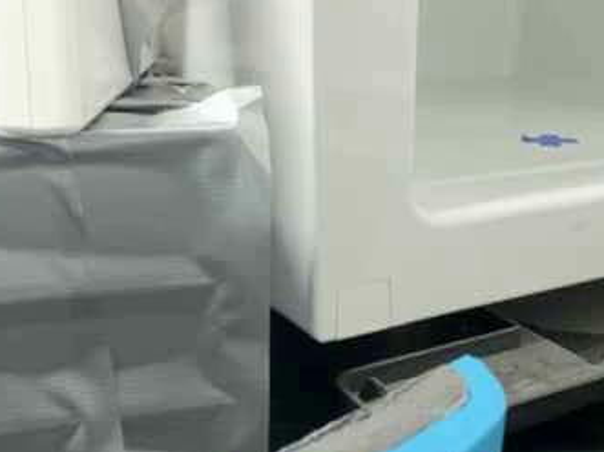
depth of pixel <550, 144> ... 36.3 cm
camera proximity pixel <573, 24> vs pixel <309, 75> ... pixel <309, 75>
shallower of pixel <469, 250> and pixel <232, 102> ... pixel <232, 102>
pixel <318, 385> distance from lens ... 25.8 cm
